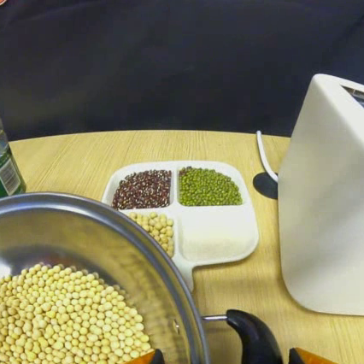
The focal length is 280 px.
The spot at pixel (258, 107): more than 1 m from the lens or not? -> no
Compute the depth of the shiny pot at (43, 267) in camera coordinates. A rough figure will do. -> 19 cm.
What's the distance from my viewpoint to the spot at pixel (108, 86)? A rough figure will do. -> It's 46 cm away.
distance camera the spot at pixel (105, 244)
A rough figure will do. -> The depth is 18 cm.
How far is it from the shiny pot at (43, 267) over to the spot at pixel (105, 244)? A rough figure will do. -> ~7 cm
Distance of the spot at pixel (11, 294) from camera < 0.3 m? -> yes
